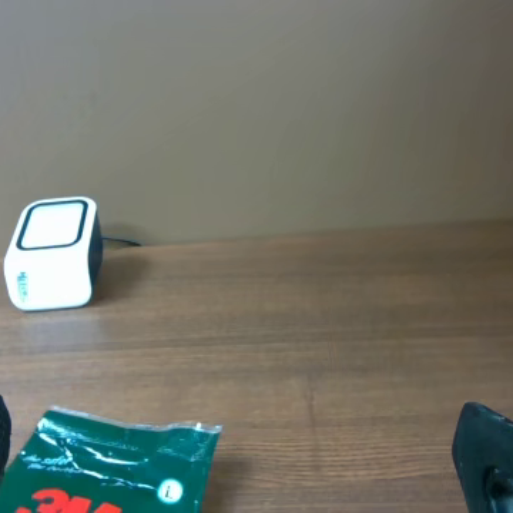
Suppose the image is cut down the middle and the two halves trade places. Would the white barcode scanner then sit in the right-hand half?

Yes.

Which of the green glove packet @ (96, 465) or the white barcode scanner sits with a smaller gap to the image's upper border?

The white barcode scanner.

If the gripper swept sideways toward the green glove packet @ (96, 465), which of its sides, right or left, would the gripper reach last, as seen from the camera?

Left.

